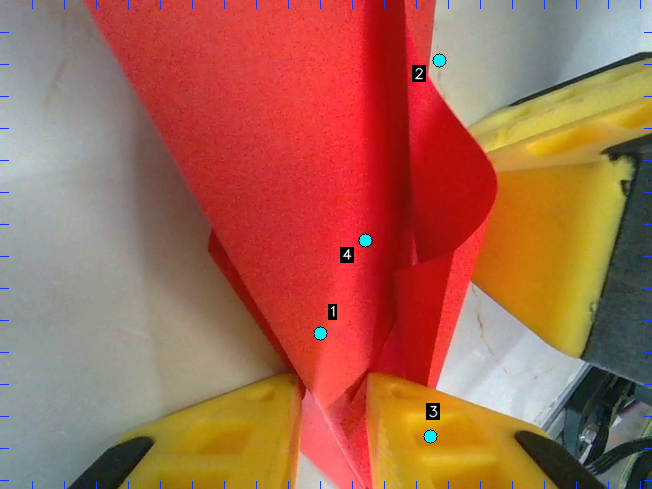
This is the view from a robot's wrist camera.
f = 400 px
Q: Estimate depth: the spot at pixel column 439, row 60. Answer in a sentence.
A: Seen from the camera, the spot at pixel column 439, row 60 lies at a depth of 0.092 metres.
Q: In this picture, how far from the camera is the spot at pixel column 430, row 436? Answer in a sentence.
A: From where the picture was taken, the spot at pixel column 430, row 436 is about 0.071 metres away.
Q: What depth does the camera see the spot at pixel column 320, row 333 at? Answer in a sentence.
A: The spot at pixel column 320, row 333 is at a depth of 0.084 metres.
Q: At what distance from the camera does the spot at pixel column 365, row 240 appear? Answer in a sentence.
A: The camera sees the spot at pixel column 365, row 240 at a depth of 0.084 metres.
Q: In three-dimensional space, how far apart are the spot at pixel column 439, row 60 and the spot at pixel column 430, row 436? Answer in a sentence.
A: The spot at pixel column 439, row 60 and the spot at pixel column 430, row 436 sit about 0.080 metres from each other.
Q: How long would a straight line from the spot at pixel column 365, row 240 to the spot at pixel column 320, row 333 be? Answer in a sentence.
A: The real-world distance between the spot at pixel column 365, row 240 and the spot at pixel column 320, row 333 is approximately 0.022 metres.
